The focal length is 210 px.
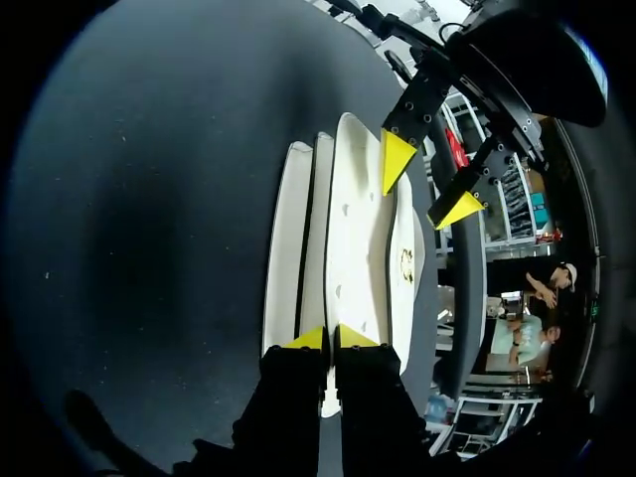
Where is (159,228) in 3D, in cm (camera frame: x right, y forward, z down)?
(-9.9, 9.3, -1.1)

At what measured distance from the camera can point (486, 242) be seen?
6.641 ft

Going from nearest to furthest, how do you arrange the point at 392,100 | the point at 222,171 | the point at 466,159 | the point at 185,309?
1. the point at 185,309
2. the point at 222,171
3. the point at 392,100
4. the point at 466,159

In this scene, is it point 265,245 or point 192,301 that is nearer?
point 192,301

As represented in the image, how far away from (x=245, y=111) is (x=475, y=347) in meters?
1.485

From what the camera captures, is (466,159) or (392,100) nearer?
(392,100)

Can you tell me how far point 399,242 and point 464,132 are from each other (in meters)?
4.005

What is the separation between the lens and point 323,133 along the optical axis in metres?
0.196

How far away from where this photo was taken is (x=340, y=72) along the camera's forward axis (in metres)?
0.248

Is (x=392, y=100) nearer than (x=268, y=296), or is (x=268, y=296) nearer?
(x=268, y=296)

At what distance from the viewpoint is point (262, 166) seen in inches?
5.82

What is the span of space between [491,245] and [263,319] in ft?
8.454

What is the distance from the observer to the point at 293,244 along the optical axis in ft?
0.509

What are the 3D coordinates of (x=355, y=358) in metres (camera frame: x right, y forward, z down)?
(0.011, 0.079, 0.046)

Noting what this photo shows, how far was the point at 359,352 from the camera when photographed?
0.082 meters

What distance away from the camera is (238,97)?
132mm

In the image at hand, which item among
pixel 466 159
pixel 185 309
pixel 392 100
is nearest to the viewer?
pixel 185 309

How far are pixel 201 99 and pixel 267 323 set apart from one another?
0.177 m

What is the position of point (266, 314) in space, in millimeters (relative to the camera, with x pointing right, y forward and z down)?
(-43, 134, 46)

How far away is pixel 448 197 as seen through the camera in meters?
0.135

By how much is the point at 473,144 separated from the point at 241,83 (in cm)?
387.9

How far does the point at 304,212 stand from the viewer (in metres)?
0.164

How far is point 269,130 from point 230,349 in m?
0.170
